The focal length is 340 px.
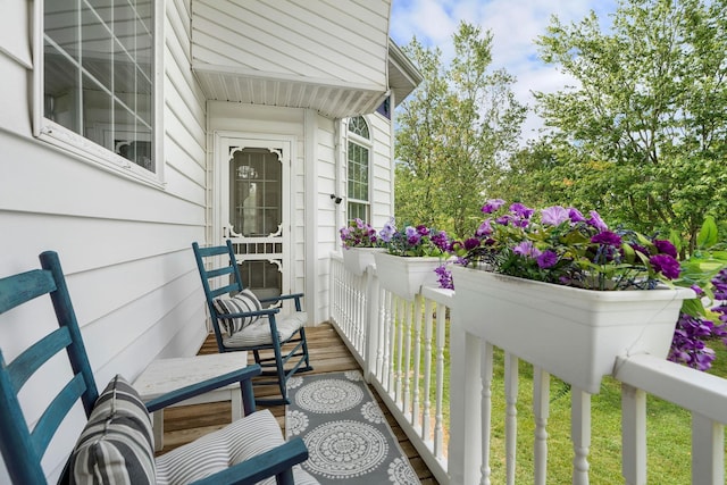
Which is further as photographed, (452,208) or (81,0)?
(452,208)

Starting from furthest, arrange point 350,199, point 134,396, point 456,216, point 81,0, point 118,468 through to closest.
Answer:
point 456,216 > point 350,199 > point 81,0 > point 134,396 > point 118,468

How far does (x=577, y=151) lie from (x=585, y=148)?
0.18 m

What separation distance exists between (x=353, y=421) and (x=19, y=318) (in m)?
1.70

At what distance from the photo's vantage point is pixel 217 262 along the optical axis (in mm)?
3693

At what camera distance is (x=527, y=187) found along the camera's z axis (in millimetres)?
8742

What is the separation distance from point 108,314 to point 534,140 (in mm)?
9551

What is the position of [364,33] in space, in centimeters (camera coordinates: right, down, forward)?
(1, -208, 335)

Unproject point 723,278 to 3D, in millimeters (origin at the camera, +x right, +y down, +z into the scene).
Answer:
(719, 73, 673)

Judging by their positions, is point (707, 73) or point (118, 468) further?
point (707, 73)

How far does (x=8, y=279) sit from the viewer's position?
2.30 ft

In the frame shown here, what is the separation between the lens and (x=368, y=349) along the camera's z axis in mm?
2562

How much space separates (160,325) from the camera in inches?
78.0

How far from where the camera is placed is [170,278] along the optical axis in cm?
218

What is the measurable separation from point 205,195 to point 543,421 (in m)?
3.59

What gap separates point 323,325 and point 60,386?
310cm

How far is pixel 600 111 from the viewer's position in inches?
259

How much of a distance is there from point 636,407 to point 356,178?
4339 millimetres

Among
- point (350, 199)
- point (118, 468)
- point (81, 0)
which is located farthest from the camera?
point (350, 199)

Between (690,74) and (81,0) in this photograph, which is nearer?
(81,0)

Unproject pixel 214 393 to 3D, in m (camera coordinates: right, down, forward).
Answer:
(-0.65, 0.66, 1.47)

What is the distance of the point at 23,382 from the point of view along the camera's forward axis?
0.69m

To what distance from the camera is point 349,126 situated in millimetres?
4637
